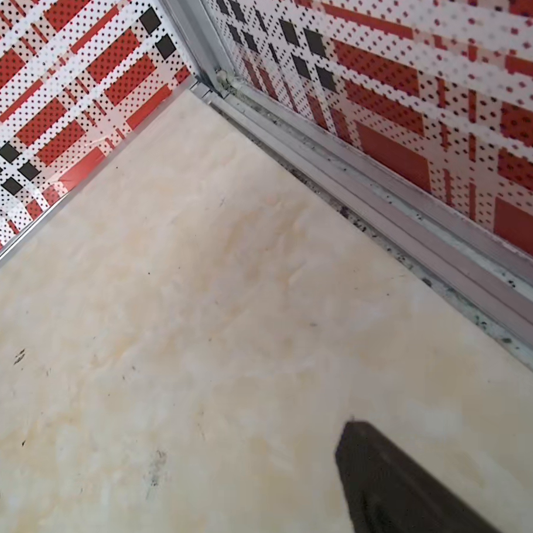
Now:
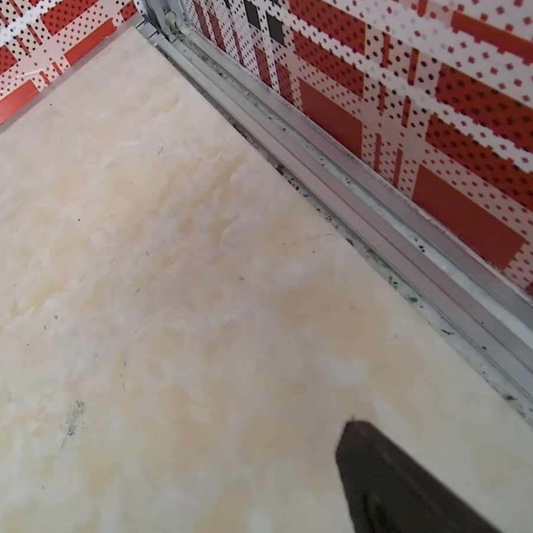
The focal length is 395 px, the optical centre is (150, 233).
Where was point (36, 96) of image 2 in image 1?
[102, 160]
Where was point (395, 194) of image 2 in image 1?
[473, 228]
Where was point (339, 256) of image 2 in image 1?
[416, 298]
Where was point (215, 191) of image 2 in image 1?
[279, 239]
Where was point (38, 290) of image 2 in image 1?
[115, 342]
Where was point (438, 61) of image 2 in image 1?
[499, 100]
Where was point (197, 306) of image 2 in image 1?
[271, 353]
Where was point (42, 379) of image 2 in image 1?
[124, 429]
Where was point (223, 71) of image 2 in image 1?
[277, 119]
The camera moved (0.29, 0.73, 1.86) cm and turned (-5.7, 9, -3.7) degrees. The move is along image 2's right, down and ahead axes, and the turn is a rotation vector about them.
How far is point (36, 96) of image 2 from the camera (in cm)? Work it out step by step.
In image 1: (102, 160)
Lens distortion: small, but non-square pixels can throw off triangulation
Depth ≈ 47.9 cm
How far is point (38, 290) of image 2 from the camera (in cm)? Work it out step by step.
In image 1: (115, 342)
Lens distortion: small, but non-square pixels can throw off triangulation
Depth ≈ 31.6 cm
